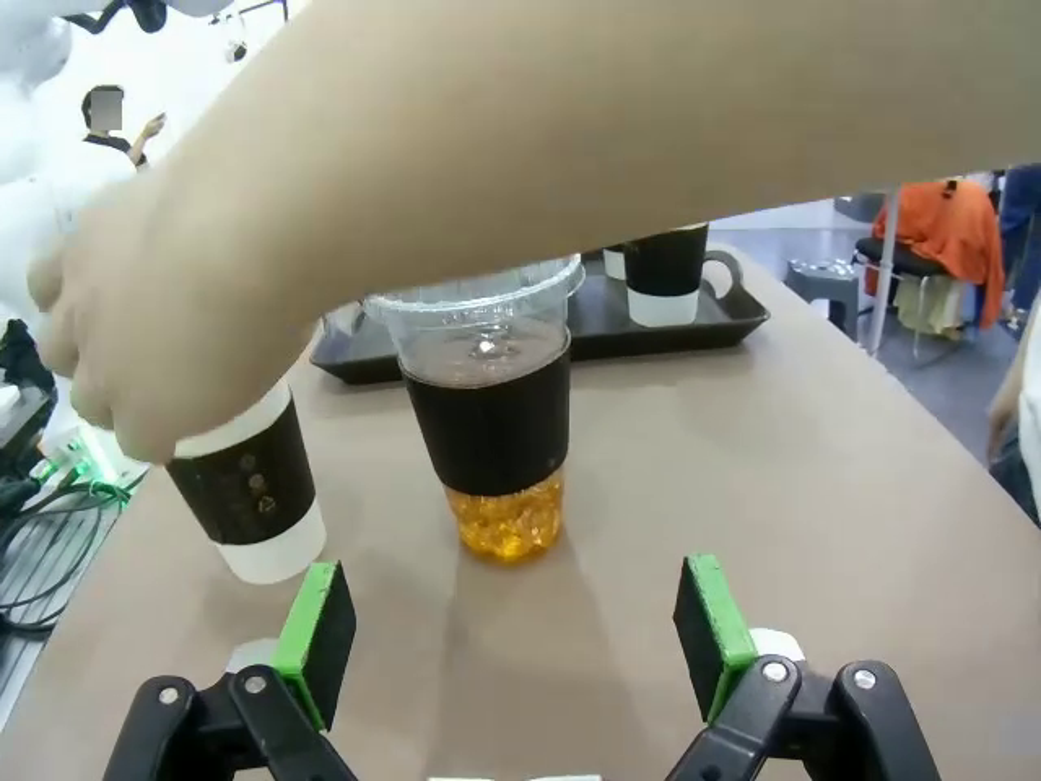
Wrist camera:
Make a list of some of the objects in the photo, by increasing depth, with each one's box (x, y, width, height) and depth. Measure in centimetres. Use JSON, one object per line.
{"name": "clear plastic cup", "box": [364, 255, 220, 308], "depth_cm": 21.8}
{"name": "clear plastic cup", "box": [166, 379, 161, 205], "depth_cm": 25.3}
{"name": "black and white mug", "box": [625, 223, 84, 104], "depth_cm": 47.1}
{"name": "black serving tray", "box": [311, 249, 458, 137], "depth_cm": 52.5}
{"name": "orange jacket", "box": [873, 181, 132, 148], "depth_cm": 192.2}
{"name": "gray stool", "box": [784, 260, 76, 82], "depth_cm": 196.2}
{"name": "black chair", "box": [852, 238, 98, 122], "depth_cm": 206.2}

